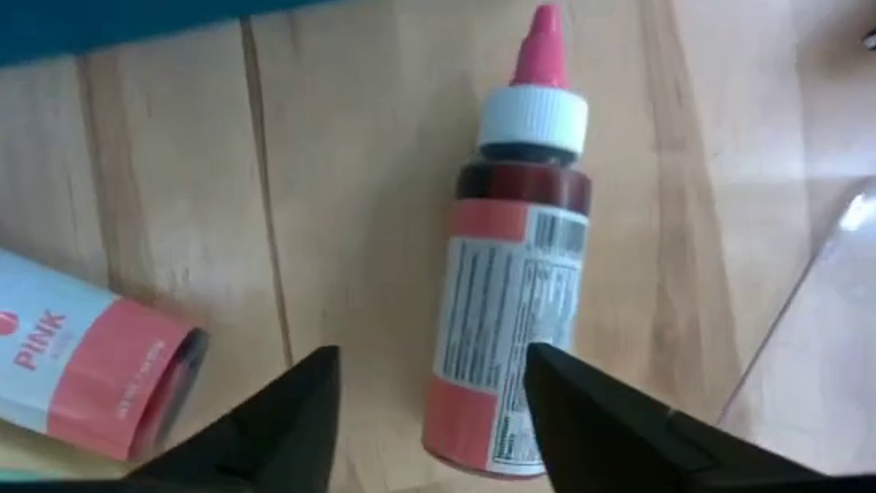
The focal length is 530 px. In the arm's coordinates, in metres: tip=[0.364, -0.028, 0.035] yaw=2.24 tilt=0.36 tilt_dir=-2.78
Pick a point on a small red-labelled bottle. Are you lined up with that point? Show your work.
Small red-labelled bottle: pixel (503, 295)
Going straight down, the gripper lands at: (426, 357)
Offset right in the image ≈ 0.015 m
Offset up in the image ≈ 0.016 m
Image right, in the arm's axes = (cos(yaw), sin(yaw)) = (cos(2.24), sin(2.24)) = (-0.620, 0.784)
Image up, in the arm's axes = (-sin(yaw), cos(yaw)) = (-0.784, -0.620)
Move = offset right × image right + offset up × image up = 0.015 × (-0.620, 0.784) + 0.016 × (-0.784, -0.620) = (-0.022, 0.002) m
Goal = tip + move = (0.364, -0.028) + (-0.022, 0.002) = (0.342, -0.026) m
Length of the move = √((-0.022)² + 0.002²) = 0.022 m
Lined up (within 0.02 m)? 0.022 ≥ 0.02, so no
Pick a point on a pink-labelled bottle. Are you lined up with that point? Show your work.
Pink-labelled bottle: pixel (28, 340)
Going straight down, the gripper lands at: (426, 357)
Offset right in the image ≈ -0.086 m
Offset up in the image ≈ 0.008 m
Image right, in the arm's axes = (cos(yaw), sin(yaw)) = (cos(2.24), sin(2.24)) = (-0.620, 0.784)
Image up, in the arm's axes = (-sin(yaw), cos(yaw)) = (-0.784, -0.620)
Move = offset right × image right + offset up × image up = -0.086 × (-0.620, 0.784) + 0.008 × (-0.784, -0.620) = (0.047, -0.072) m
Goal = tip + move = (0.364, -0.028) + (0.047, -0.072) = (0.411, -0.100) m
Length of the move = √(0.047² + (-0.072)²) = 0.086 m
Lined up (within 0.02 m)? 0.086 ≥ 0.02, so no
